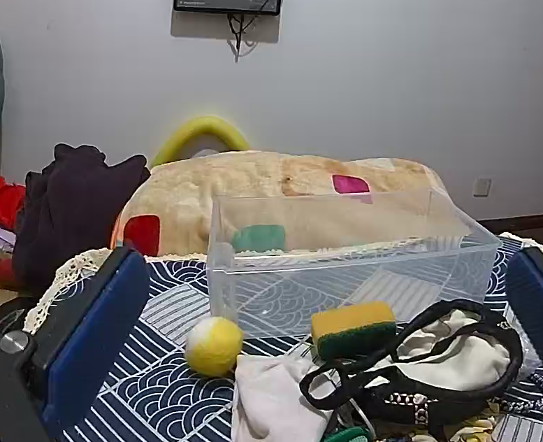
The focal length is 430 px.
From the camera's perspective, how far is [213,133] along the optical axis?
1.633 metres

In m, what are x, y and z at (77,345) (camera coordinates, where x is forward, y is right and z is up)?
(0.085, -0.043, -0.029)

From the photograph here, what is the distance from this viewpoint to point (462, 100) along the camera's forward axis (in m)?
1.697

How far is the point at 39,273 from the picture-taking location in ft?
2.358

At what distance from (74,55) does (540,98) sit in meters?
2.120

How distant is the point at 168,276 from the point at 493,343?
1.062 ft

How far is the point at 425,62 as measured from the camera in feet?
5.281

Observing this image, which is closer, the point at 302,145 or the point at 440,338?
the point at 440,338

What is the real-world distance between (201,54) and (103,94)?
42.7cm

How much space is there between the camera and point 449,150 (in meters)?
1.793

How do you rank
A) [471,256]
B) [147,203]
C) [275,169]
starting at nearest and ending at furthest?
1. [471,256]
2. [147,203]
3. [275,169]

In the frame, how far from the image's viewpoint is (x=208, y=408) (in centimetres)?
29.2

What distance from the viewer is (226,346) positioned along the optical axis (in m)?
0.304

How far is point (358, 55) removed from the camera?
1.576m

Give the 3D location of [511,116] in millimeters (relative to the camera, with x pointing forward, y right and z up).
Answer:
(1755, 1132, 458)

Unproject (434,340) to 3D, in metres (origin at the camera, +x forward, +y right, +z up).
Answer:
(0.298, 0.117, -0.094)

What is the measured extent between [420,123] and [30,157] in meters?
1.690

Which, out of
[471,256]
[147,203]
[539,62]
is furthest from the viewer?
[539,62]

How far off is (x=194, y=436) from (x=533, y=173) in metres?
2.178

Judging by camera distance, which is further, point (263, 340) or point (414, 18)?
point (414, 18)

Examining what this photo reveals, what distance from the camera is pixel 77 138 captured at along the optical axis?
1613mm

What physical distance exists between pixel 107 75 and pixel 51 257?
3.417 feet

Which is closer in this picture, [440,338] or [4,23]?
[440,338]
